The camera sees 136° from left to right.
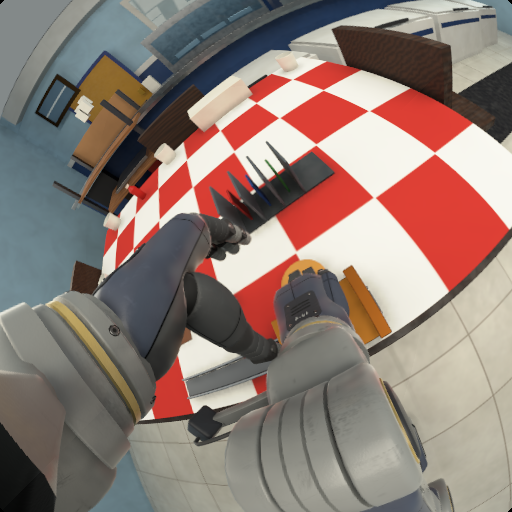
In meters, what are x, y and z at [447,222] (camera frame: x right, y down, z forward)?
(0.373, -0.065, 0.301)

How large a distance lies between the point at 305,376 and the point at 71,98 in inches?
182.32

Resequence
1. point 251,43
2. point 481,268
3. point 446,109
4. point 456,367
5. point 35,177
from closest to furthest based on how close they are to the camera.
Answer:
1. point 481,268
2. point 446,109
3. point 456,367
4. point 251,43
5. point 35,177

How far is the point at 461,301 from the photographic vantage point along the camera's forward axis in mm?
721

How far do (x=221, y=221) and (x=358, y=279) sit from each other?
0.253 m

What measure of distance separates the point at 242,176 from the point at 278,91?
1.682ft

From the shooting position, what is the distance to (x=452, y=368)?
2.087ft

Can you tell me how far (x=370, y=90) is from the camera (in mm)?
504

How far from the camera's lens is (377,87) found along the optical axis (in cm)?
49.2

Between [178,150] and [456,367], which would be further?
[178,150]

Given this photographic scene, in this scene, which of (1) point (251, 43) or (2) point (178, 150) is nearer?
(2) point (178, 150)

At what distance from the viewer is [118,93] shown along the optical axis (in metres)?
1.320

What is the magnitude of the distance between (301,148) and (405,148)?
293 mm

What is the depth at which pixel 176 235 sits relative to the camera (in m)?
0.107

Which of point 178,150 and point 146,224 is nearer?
point 146,224

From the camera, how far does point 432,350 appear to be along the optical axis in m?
0.735

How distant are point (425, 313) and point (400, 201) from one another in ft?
0.756

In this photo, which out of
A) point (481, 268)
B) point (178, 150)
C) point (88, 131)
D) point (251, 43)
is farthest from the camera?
point (88, 131)

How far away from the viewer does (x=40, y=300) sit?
1684 millimetres

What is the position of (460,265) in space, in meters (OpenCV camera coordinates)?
(0.371, 0.017, 0.268)

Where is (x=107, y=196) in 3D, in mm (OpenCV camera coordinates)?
(-1705, -683, 2015)

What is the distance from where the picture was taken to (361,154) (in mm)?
454

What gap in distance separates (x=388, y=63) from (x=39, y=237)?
392.7 cm
